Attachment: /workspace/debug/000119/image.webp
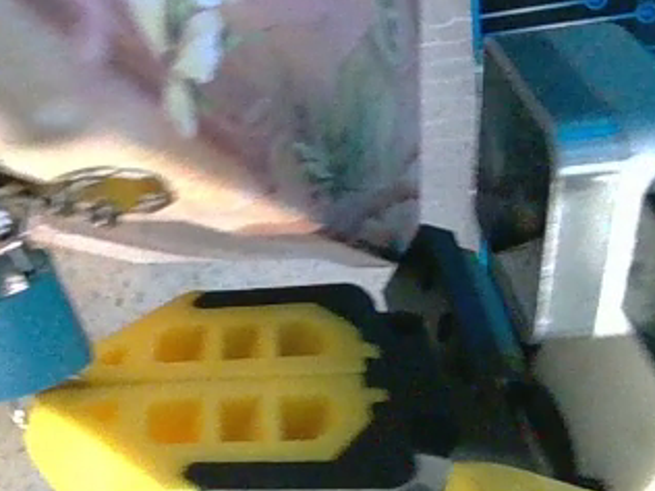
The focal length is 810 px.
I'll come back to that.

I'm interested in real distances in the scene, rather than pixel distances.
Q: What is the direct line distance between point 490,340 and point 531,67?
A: 6.2 centimeters
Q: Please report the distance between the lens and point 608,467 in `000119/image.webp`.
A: 15.5 centimeters
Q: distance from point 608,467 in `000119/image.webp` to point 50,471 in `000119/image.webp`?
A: 10.3 centimeters
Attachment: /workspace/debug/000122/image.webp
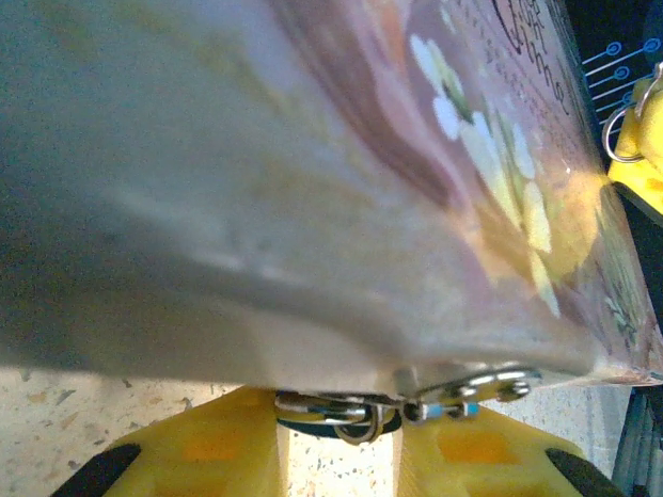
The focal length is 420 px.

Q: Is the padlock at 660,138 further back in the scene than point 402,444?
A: yep
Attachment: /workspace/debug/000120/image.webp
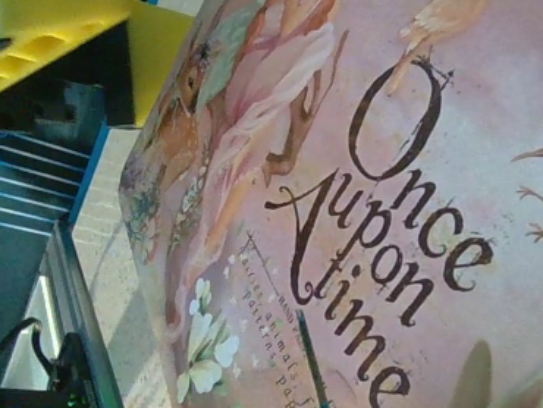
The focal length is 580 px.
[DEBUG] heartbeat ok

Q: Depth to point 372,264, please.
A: 11.7 centimeters
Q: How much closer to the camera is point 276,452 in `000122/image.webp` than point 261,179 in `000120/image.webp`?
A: 9.0 centimeters
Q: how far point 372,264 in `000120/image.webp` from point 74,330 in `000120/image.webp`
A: 49.7 centimeters
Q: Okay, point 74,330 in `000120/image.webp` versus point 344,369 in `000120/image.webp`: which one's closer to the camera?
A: point 344,369 in `000120/image.webp`
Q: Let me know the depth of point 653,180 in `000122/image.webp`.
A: 11.8 centimeters
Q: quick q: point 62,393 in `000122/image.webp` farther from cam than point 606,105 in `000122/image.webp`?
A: nope
